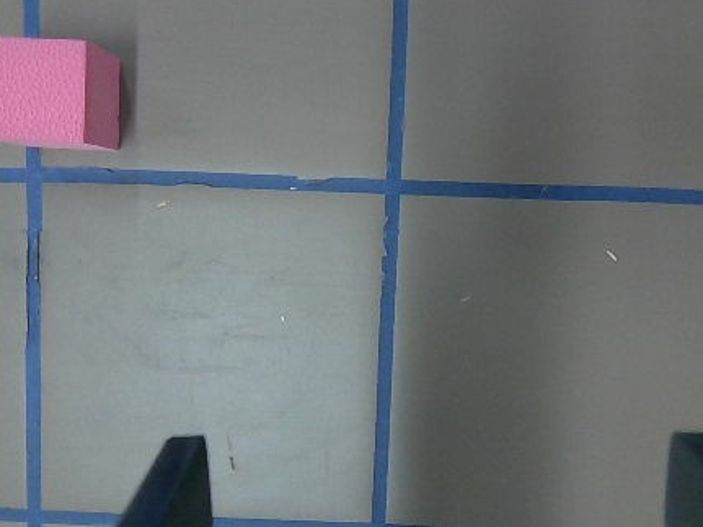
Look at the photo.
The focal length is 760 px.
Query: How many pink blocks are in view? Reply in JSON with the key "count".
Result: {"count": 1}
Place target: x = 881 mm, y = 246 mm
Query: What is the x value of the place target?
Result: 881 mm
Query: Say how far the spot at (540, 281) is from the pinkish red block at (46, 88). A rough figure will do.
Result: about 0.33 m
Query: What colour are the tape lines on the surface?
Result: Blue
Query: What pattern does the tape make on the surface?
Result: The tape makes a grid of straight lines that cross each other.
